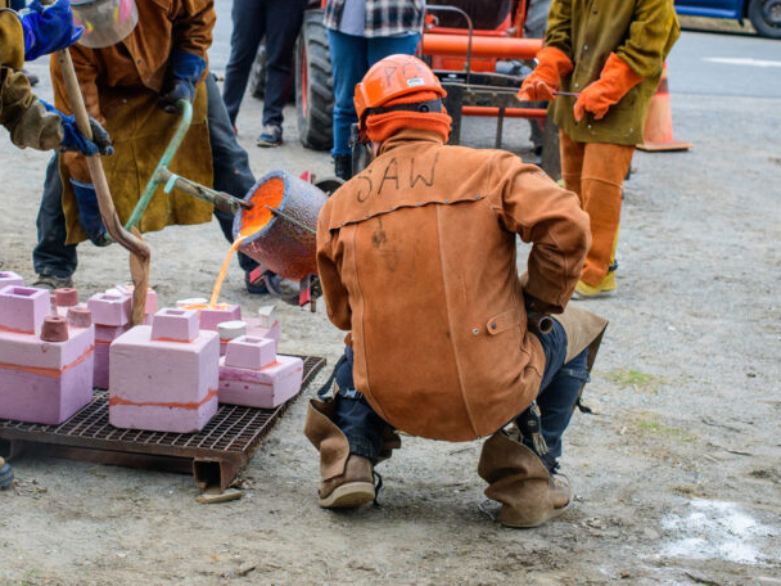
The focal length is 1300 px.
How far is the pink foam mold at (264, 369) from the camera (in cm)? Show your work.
Endpoints: (219, 371), (303, 371)
Physical size ≈ 28.2 cm
Size in pixels = 303 − 219 = 84 px
Depth = focal length × physical size / size in pixels = 1300 × 28.2 / 84 = 436.4 cm
